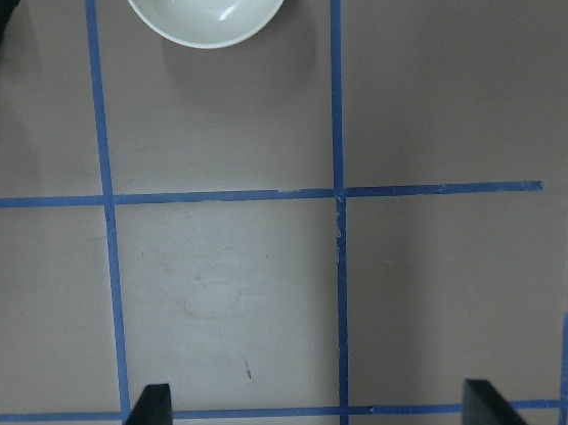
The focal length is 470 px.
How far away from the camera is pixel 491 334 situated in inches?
19.30

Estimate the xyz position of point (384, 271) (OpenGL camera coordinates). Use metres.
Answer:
(0.102, -0.060, -0.482)

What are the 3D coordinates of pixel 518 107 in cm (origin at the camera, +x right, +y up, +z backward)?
(22.6, 10.1, -46.0)

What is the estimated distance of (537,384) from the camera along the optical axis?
49.7 centimetres

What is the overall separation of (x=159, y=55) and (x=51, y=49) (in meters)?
0.10

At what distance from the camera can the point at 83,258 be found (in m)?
0.48

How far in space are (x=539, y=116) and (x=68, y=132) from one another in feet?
1.51

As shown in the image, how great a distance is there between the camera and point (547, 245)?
0.48m

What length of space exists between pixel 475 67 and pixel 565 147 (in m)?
0.12

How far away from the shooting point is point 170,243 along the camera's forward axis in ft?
1.57

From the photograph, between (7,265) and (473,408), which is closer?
(473,408)

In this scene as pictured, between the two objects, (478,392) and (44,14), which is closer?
(478,392)

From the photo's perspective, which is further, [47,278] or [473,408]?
[47,278]

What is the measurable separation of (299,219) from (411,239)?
11.5 centimetres

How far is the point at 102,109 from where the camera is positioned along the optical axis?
46.1cm

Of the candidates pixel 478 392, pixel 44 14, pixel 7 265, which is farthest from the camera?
pixel 7 265

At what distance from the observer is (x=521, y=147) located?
18.31 inches

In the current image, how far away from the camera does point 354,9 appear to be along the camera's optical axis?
449mm

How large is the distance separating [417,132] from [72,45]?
1.127ft

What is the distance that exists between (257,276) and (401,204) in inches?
6.38

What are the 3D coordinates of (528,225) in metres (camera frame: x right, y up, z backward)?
(0.244, -0.013, -0.475)

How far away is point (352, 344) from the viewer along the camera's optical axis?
492 mm

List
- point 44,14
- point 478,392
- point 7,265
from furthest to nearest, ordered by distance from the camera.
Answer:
point 7,265 → point 44,14 → point 478,392
